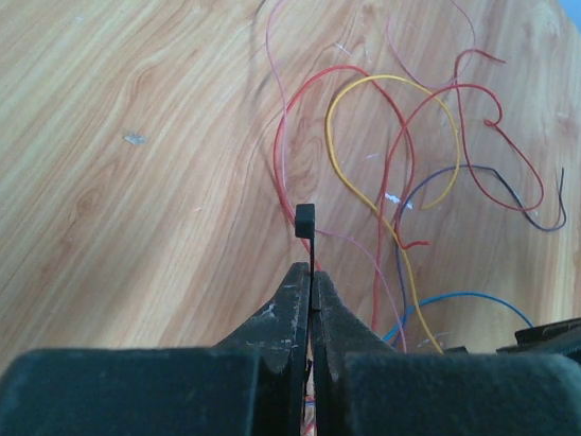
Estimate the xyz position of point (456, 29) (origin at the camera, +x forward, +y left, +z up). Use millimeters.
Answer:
(342, -140, 159)

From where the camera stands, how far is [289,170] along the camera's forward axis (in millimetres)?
226

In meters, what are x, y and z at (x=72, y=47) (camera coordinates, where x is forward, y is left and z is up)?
(0.180, 0.093, 0.073)

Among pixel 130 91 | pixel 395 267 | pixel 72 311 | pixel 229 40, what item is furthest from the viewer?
pixel 395 267

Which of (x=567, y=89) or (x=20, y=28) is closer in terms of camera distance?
(x=20, y=28)

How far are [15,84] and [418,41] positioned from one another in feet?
0.862

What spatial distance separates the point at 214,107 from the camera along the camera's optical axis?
21.0cm

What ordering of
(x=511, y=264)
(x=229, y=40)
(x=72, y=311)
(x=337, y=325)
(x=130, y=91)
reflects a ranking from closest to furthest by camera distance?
(x=337, y=325), (x=72, y=311), (x=130, y=91), (x=229, y=40), (x=511, y=264)

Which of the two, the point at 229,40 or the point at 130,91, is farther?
the point at 229,40

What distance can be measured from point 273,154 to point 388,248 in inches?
3.65

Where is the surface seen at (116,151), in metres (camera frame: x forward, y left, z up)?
(0.181, 0.075, 0.029)

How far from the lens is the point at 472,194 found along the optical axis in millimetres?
309

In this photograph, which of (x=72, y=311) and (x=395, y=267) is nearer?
(x=72, y=311)

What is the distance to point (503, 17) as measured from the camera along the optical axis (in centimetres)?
39.0

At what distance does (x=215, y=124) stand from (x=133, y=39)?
5.3 cm

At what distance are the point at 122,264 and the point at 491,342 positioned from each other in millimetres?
253

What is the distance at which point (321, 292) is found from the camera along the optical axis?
11.5 cm

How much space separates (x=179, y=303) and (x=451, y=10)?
325 mm

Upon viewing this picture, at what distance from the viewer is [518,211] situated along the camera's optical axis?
34.0 cm

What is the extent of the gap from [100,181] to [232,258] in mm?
66

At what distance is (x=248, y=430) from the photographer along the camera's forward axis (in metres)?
0.039

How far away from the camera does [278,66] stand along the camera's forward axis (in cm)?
23.6

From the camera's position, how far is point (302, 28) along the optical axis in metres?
0.251
